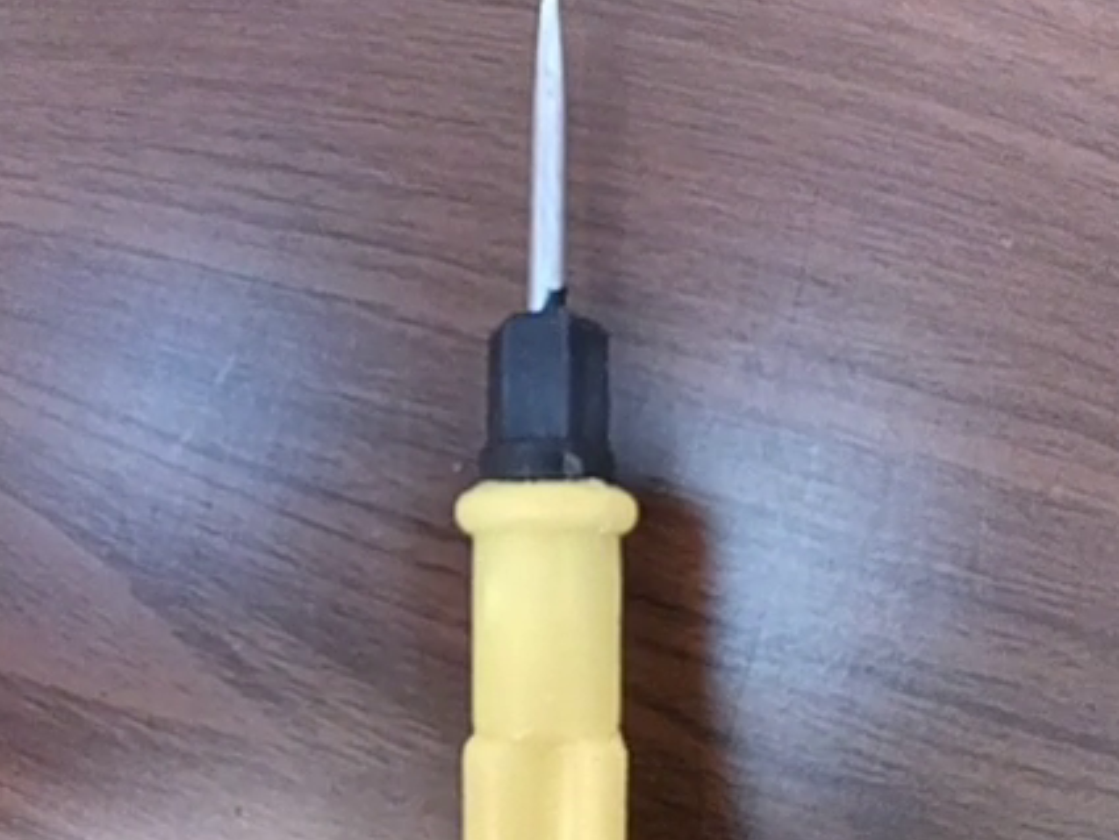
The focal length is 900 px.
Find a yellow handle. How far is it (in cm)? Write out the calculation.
Position in the image: (543, 754)
Edges: (464, 795), (625, 795)
Span in pixels = 625 - 464 = 161 px
Physical span ≈ 1.6 cm
Depth = focal length · physical span / span in pixels = 900 · 1.6 / 161 = 8.9 cm
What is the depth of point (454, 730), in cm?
10.2
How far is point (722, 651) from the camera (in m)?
0.099
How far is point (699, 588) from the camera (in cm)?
10.0
